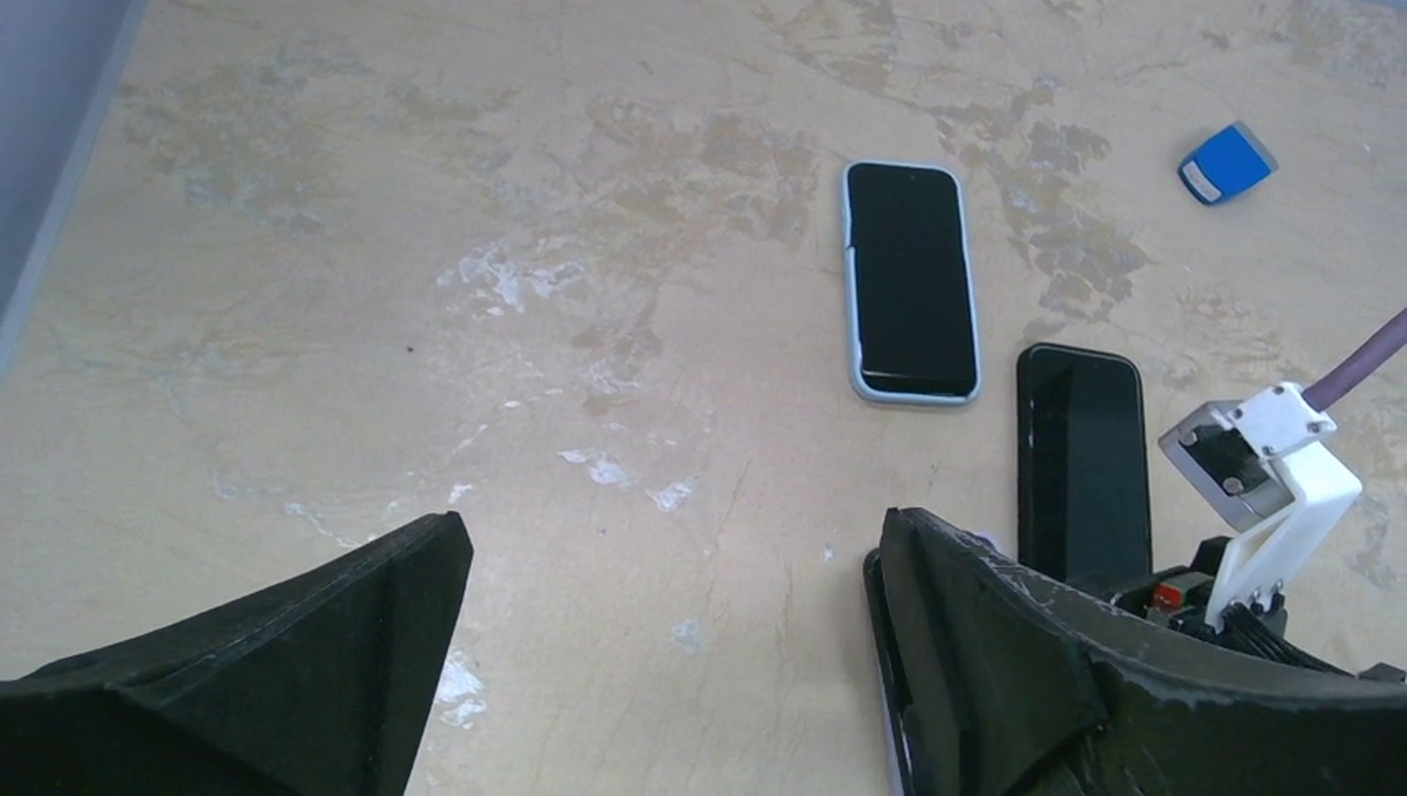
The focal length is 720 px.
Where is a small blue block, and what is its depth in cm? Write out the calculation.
Location: (1230, 163)
Edges: (1189, 190), (1259, 143)
Apparent size = √((1259 - 1189)² + (190 - 143)²) = 84 px
Real size ≈ 5.4 cm
Depth = focal length · real size / apparent size = 720 · 5.4 / 84 = 46.3 cm
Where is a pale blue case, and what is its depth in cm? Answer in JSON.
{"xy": [911, 279], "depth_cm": 41.4}
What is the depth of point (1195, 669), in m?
0.07
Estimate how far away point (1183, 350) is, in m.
0.45
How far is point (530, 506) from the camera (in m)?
0.36
